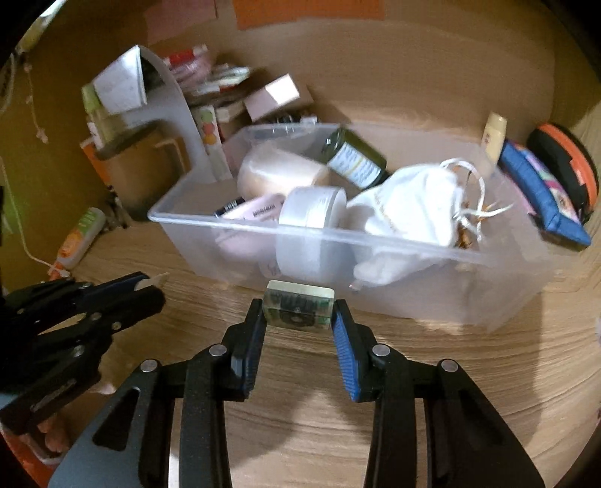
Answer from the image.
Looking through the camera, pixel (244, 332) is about 0.090 m away.
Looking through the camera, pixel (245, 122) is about 0.272 m away.
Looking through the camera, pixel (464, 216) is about 0.120 m away.
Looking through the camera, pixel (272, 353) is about 0.142 m away.
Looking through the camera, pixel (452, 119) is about 0.250 m away.
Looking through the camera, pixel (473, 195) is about 0.177 m away.
